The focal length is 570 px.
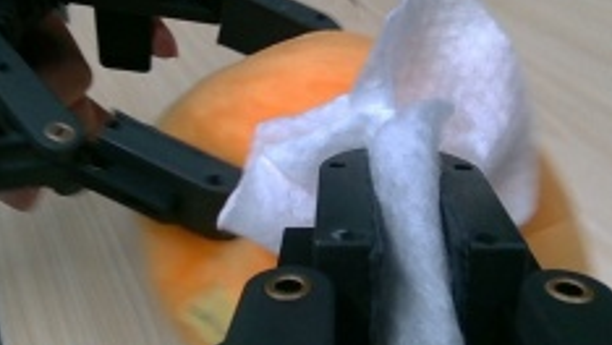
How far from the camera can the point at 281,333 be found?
0.06m

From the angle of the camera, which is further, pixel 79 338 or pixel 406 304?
pixel 79 338

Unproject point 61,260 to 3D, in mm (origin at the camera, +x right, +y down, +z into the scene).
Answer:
(-115, 41, 276)

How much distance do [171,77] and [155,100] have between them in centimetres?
2.4

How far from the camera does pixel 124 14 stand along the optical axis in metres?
0.18

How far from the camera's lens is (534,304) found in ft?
0.21

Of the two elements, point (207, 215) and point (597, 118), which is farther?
point (597, 118)

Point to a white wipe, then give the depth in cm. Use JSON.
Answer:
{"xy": [411, 165], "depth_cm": 9.0}

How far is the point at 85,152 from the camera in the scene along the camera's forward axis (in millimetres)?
137

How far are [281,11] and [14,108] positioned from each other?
82mm

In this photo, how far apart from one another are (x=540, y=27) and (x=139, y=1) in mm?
238

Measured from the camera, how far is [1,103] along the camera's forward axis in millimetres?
138

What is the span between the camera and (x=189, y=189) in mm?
115

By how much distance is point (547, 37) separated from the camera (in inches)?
12.33

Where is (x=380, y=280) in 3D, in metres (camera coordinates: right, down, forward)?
(0.011, 0.016, 0.083)

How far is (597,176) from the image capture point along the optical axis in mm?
240

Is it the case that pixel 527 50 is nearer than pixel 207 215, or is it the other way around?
pixel 207 215
